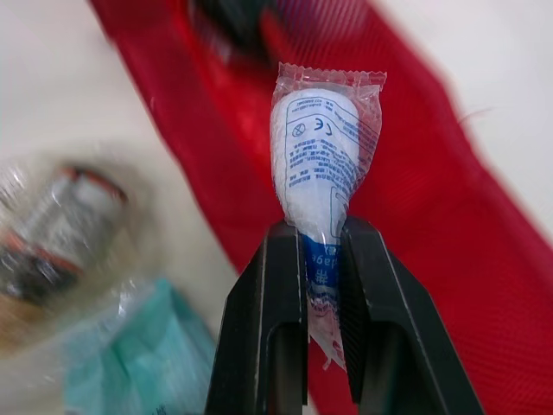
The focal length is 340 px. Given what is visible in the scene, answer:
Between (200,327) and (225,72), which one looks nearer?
(200,327)

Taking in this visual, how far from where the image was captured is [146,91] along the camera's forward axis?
159 millimetres

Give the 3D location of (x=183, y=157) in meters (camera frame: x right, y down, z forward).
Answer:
(-0.043, -0.022, 0.153)

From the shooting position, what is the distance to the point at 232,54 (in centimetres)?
17.3

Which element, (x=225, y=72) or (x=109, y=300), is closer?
(x=109, y=300)

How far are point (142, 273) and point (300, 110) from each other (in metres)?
0.084

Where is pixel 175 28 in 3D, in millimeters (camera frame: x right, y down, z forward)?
(-53, -91, 173)

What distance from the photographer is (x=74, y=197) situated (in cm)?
13.0

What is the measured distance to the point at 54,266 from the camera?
0.382ft

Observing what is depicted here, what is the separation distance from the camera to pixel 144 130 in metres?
0.154

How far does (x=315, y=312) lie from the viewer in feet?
0.261

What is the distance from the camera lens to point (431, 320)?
59 millimetres

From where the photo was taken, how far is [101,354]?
4.56 inches

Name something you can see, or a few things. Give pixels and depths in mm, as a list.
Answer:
- small white bandage roll [321,156]: 89 mm

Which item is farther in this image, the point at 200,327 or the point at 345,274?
the point at 200,327

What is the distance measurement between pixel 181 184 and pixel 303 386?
10.8 cm

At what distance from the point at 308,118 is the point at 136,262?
8.5 centimetres
